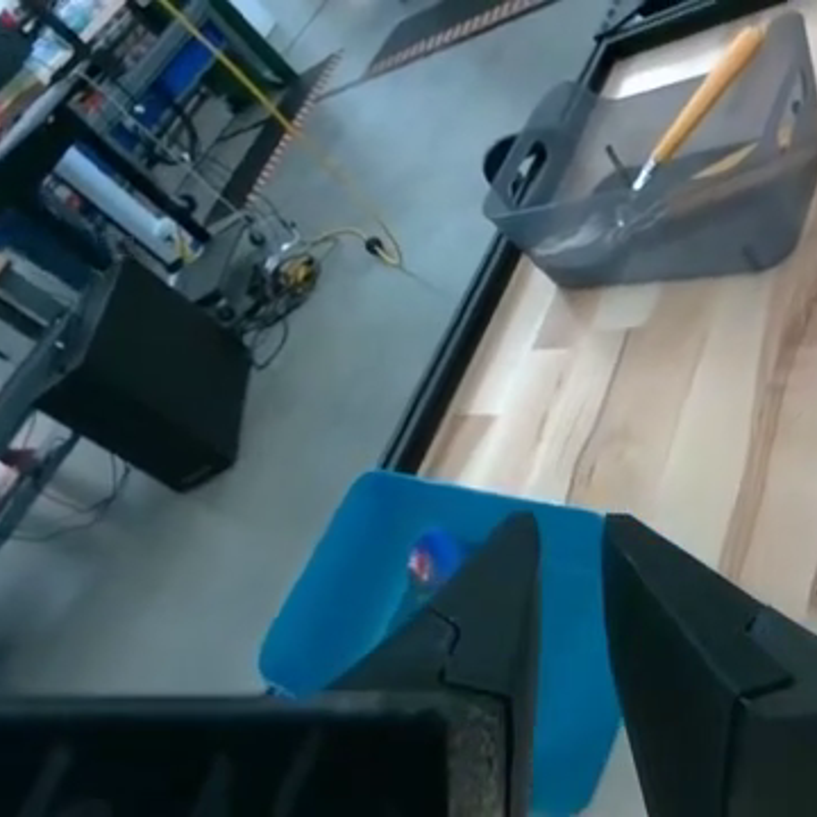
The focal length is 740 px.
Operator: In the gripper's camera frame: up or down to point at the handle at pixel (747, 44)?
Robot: up
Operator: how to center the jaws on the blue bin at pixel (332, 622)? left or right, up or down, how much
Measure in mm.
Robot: 108 to the left, 198 down
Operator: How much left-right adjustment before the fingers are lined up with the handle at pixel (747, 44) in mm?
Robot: 139 to the right
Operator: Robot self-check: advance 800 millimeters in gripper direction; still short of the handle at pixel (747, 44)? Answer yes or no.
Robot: No
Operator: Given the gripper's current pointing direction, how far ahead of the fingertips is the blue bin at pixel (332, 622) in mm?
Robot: 254
